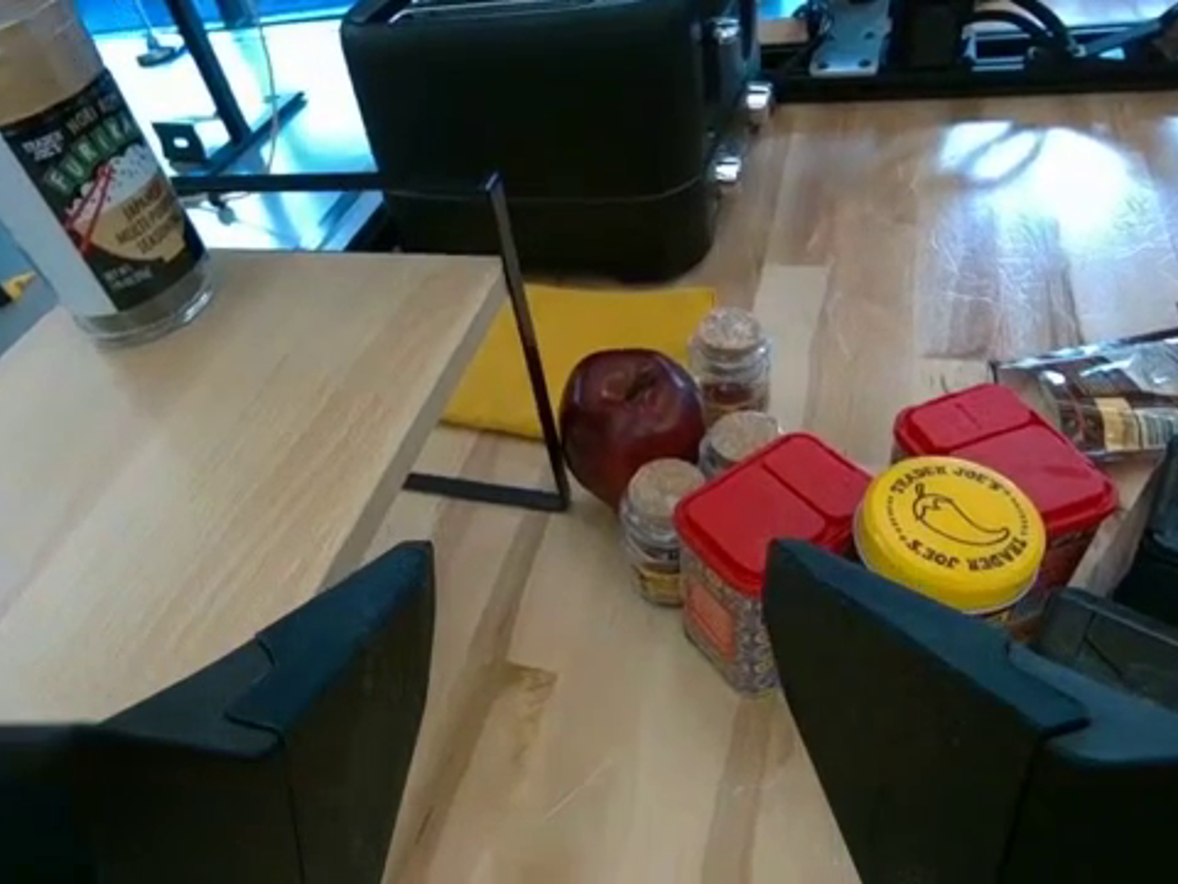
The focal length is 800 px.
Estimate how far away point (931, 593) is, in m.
0.218
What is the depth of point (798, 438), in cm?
29.6
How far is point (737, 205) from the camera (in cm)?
55.6
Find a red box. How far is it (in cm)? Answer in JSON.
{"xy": [977, 426], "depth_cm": 28.2}
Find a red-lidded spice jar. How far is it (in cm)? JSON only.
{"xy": [786, 494], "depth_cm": 27.9}
